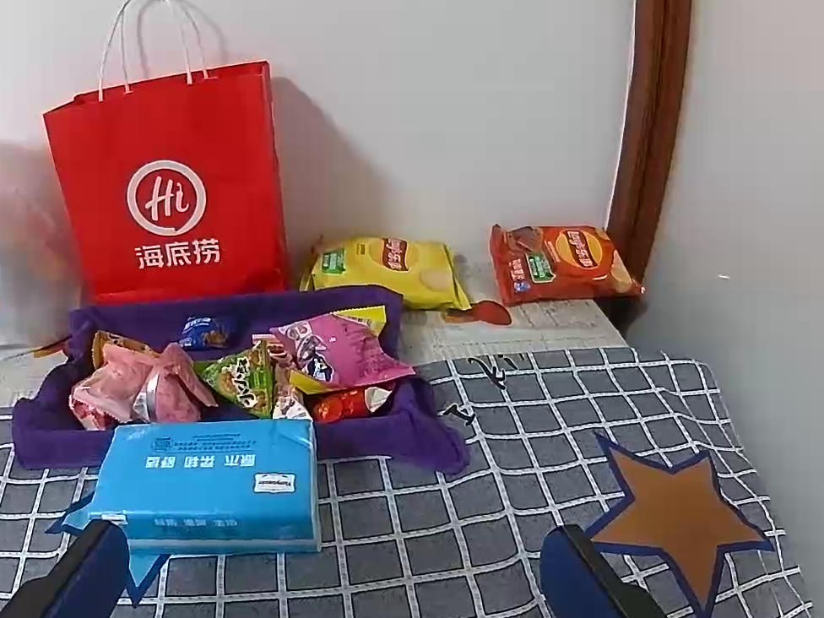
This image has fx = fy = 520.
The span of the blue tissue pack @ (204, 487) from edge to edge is 9 centimeters.
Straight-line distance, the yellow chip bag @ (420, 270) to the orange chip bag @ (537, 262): 15 centimeters.
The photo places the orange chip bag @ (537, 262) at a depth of 59 centimeters.
